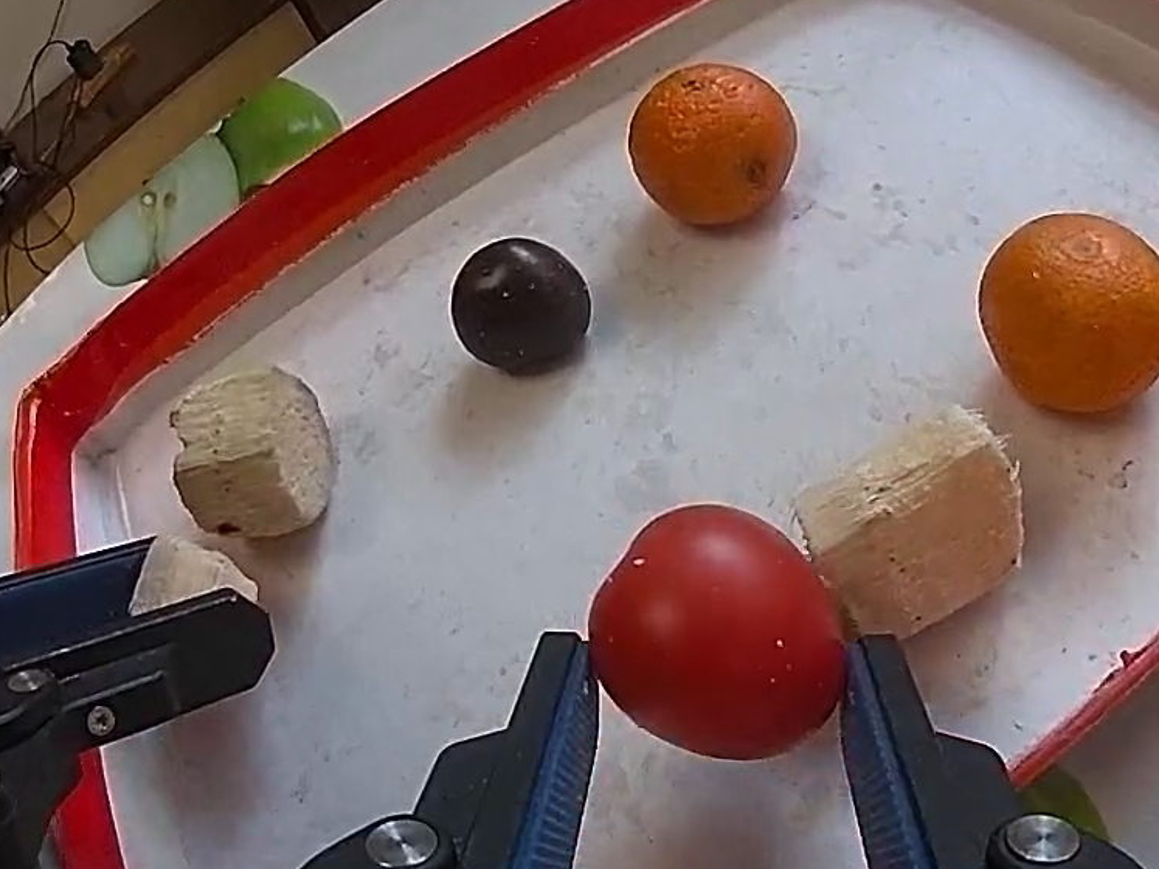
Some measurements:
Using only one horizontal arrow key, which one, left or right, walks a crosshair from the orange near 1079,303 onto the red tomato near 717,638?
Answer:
Left
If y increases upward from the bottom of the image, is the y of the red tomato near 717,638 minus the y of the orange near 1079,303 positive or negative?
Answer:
Negative
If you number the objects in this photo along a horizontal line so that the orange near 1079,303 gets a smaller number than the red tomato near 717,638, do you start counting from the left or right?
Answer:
Right
